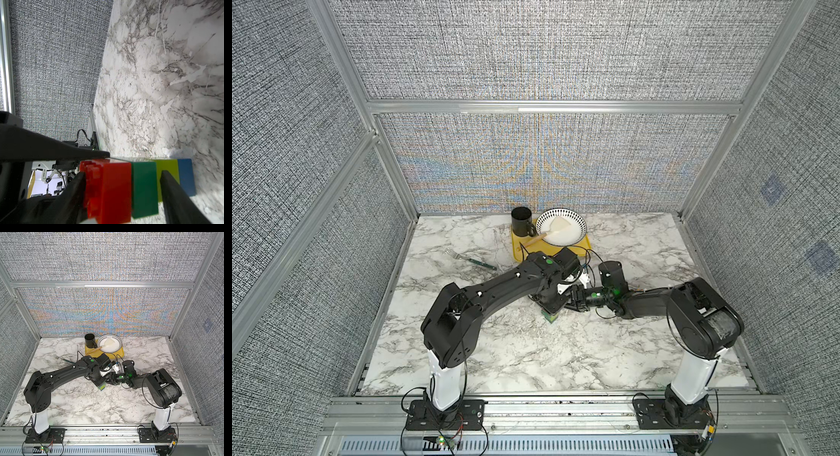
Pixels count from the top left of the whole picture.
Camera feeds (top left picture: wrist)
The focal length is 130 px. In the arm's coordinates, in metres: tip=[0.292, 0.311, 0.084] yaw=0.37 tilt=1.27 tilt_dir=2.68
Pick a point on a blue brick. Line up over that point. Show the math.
Blue brick: at (185, 174)
Going straight down, the gripper lands at: (178, 175)
Offset right in the picture ≈ 0.001 m
Offset up in the picture ≈ 0.000 m
Picture right, in the arm's axes = (cos(yaw), sin(yaw)) = (cos(0.37), sin(0.37)) = (0.932, 0.362)
Picture up, in the arm's axes = (-sin(yaw), cos(yaw)) = (-0.362, 0.932)
Move = offset right × picture right + offset up × picture up = 0.001 × (0.932, 0.362) + 0.000 × (-0.362, 0.932) = (0.001, 0.000) m
Goal = tip + move = (0.292, 0.311) + (0.001, 0.000) = (0.293, 0.311) m
Distance to move = √(0.001² + 0.000²) = 0.001 m
Lined up to begin with (within 0.02 m)? 0.001 < 0.02, so yes
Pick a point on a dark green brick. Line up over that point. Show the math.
Dark green brick: at (143, 186)
Going straight down, the gripper lands at: (178, 175)
Offset right in the picture ≈ 0.015 m, ignoring height (the point only appears left of the landing spot because of the viewpoint)
Offset up in the picture ≈ -0.002 m
Picture right, in the arm's axes = (cos(yaw), sin(yaw)) = (cos(0.37), sin(0.37)) = (0.932, 0.362)
Picture up, in the arm's axes = (-sin(yaw), cos(yaw)) = (-0.362, 0.932)
Move = offset right × picture right + offset up × picture up = 0.015 × (0.932, 0.362) + (-0.002) × (-0.362, 0.932) = (0.015, 0.004) m
Goal = tip + move = (0.292, 0.311) + (0.015, 0.004) = (0.307, 0.315) m
Distance to move = √(0.015² + 0.004²) = 0.016 m
Lined up to begin with (within 0.02 m)? 0.016 < 0.02, so yes
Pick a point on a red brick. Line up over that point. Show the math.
Red brick: at (114, 186)
Going straight down, the gripper lands at: (178, 175)
Offset right in the picture ≈ 0.014 m, ignoring height (the point only appears left of the landing spot because of the viewpoint)
Offset up in the picture ≈ 0.000 m
Picture right, in the arm's axes = (cos(yaw), sin(yaw)) = (cos(0.37), sin(0.37)) = (0.932, 0.362)
Picture up, in the arm's axes = (-sin(yaw), cos(yaw)) = (-0.362, 0.932)
Move = offset right × picture right + offset up × picture up = 0.014 × (0.932, 0.362) + 0.000 × (-0.362, 0.932) = (0.013, 0.005) m
Goal = tip + move = (0.292, 0.311) + (0.013, 0.005) = (0.305, 0.316) m
Distance to move = √(0.013² + 0.005²) = 0.014 m
Lined up to begin with (within 0.02 m)? 0.014 < 0.02, so yes
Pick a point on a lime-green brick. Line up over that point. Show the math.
Lime-green brick: at (168, 164)
Going straight down, the gripper lands at: (178, 175)
Offset right in the picture ≈ 0.001 m
Offset up in the picture ≈ 0.009 m
Picture right, in the arm's axes = (cos(yaw), sin(yaw)) = (cos(0.37), sin(0.37)) = (0.932, 0.362)
Picture up, in the arm's axes = (-sin(yaw), cos(yaw)) = (-0.362, 0.932)
Move = offset right × picture right + offset up × picture up = 0.001 × (0.932, 0.362) + 0.009 × (-0.362, 0.932) = (-0.002, 0.009) m
Goal = tip + move = (0.292, 0.311) + (-0.002, 0.009) = (0.290, 0.320) m
Distance to move = √((-0.002)² + 0.009²) = 0.009 m
Lined up to begin with (within 0.02 m)? 0.009 < 0.02, so yes
